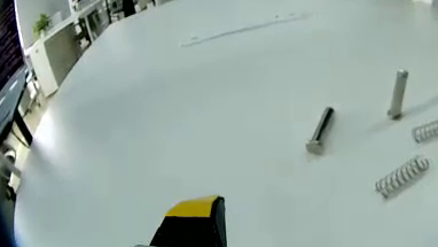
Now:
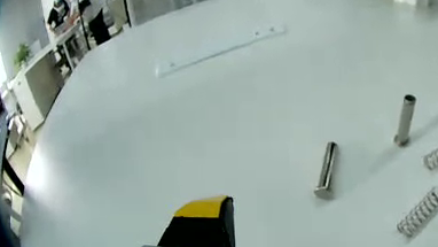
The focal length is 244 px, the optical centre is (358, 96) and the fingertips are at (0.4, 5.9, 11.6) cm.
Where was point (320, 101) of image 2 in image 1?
[326, 76]
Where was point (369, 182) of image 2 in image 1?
[359, 145]
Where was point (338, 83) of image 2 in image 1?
[346, 63]
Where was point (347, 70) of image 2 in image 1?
[356, 53]
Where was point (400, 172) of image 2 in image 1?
[389, 141]
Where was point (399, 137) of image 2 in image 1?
[392, 111]
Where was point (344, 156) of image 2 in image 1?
[339, 121]
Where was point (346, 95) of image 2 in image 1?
[351, 73]
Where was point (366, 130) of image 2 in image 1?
[363, 102]
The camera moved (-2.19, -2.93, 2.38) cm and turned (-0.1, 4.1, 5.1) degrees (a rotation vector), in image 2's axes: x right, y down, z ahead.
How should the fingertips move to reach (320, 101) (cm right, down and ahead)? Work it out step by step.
Match in image 1: (326, 76)
Lens distortion: small
Corrected for the turn = (326, 76) rotated by (0.1, -4.1, -5.1) degrees = (306, 79)
Disparity in y = 79 - 101 = -22 px
Pixels from centre = 79 - 96 = -17 px
Depth = (focal length * move down - pixels from centre * move ahead) / disparity = (244 * (-2.93) - (-17) * 2.38) / (-22) = (-714.92 - (-40.46)) / (-22) = -674.46 / (-22) = 30.7 cm
Right of the camera = (x - centre x) * depth / focal length = (320 - 358) * 30.7 / 244 = -4.8 cm
Down from the camera = (y - centre y) * depth / focal length = (101 - 96) * 30.7 / 244 = 0.6 cm
From the fingertips = (right, down, depth) - fingertips = (-4.8, 0.6, 30.7) - (0.4, 5.9, 11.6) = (-5.2, -5.3, 19.1) cm
Is that point where the fingertips would close? no
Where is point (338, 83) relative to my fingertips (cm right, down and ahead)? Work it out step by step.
Match in image 1: (346, 63)
Lens distortion: small
Corrected for the turn = (346, 63) rotated by (0.1, -4.1, -5.1) degrees = (325, 64)
Disparity in y = 64 - 83 = -19 px
Pixels from centre = 64 - 96 = -32 px
Depth = (focal length * move down - pixels from centre * move ahead) / disparity = (244 * (-2.93) - (-32) * 2.38) / (-19) = (-714.92 - (-76.16)) / (-19) = -638.76 / (-19) = 33.6 cm
Right of the camera = (x - centre x) * depth / focal length = (338 - 358) * 33.6 / 244 = -2.8 cm
Down from the camera = (y - centre y) * depth / focal length = (83 - 96) * 33.6 / 244 = -1.8 cm
From the fingertips = (right, down, depth) - fingertips = (-2.8, -1.8, 33.6) - (0.4, 5.9, 11.6) = (-3.2, -7.7, 22.0) cm
Is that point where the fingertips would close? no
